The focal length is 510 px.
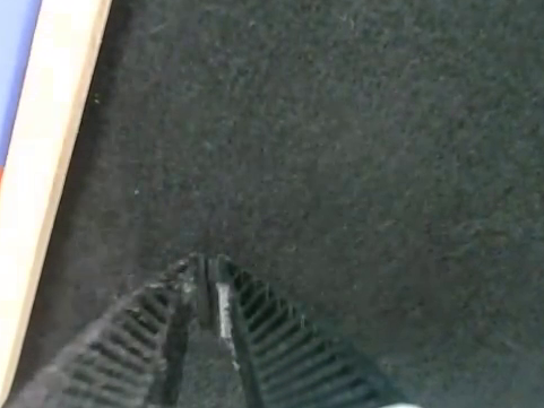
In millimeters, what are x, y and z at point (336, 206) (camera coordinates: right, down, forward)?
(15, 1, 118)

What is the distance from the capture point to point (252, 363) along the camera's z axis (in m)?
0.09

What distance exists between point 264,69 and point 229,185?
0.087 feet

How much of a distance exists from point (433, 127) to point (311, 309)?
0.05 metres

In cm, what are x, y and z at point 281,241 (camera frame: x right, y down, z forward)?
(0.2, 0.9, 12.0)

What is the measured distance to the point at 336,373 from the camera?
89 mm

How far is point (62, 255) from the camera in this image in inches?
4.64

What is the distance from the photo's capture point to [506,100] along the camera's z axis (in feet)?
0.37

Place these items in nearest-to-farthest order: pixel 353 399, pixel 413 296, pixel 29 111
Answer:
1. pixel 353 399
2. pixel 29 111
3. pixel 413 296

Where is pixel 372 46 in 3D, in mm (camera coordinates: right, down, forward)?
(21, -33, 109)

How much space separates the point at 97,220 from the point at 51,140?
20 millimetres

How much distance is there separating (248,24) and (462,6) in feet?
0.14

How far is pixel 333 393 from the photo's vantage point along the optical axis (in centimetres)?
8.5

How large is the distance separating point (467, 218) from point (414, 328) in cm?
3.0

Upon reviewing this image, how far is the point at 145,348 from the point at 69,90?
55 mm

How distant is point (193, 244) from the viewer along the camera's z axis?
0.390ft

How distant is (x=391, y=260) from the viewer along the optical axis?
123mm

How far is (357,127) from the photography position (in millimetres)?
113

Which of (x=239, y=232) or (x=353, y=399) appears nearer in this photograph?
(x=353, y=399)

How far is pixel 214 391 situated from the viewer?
5.18 inches

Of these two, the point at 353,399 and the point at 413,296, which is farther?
the point at 413,296

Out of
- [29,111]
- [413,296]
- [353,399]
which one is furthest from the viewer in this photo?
[413,296]
